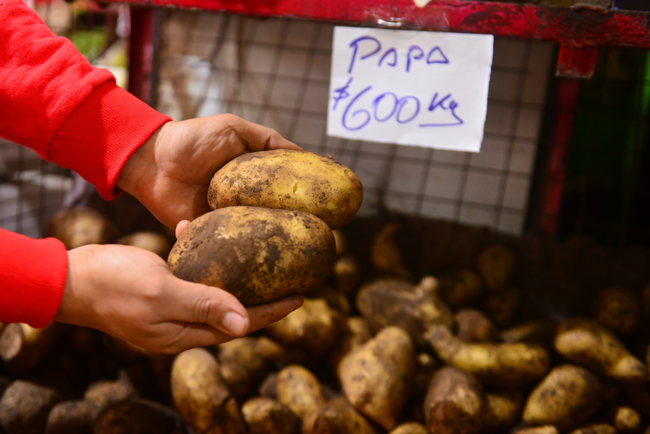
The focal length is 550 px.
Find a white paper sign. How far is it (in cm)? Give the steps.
Pixel: (410, 88)
Endpoints: (331, 82), (487, 93)
Size in pixels = sqrt((487 - 331)^2 + (93 - 82)^2) = 156 px
Physical size ≈ 21.0 cm
Distance = focal length * physical size / size in pixels = 550 * 21.0 / 156 = 74.0 cm
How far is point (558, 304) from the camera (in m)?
0.888
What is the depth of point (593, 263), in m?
0.910
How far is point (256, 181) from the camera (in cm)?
64.5
